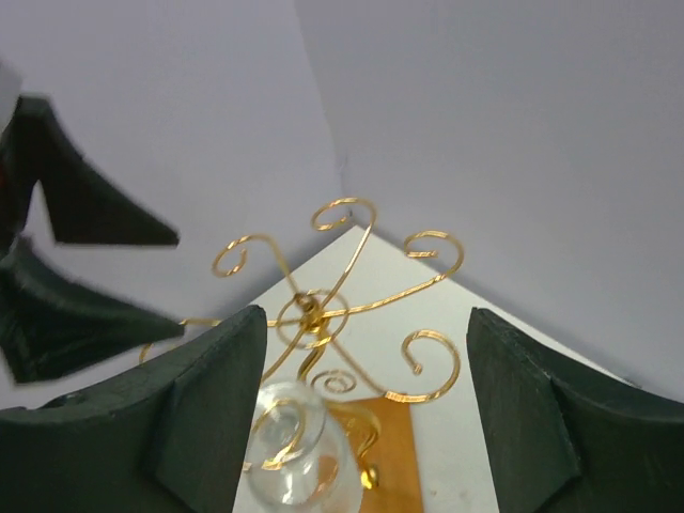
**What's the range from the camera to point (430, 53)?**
About 21.3 in

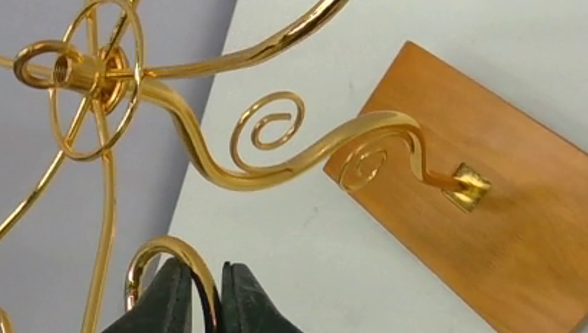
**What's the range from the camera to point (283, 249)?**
About 22.6 in

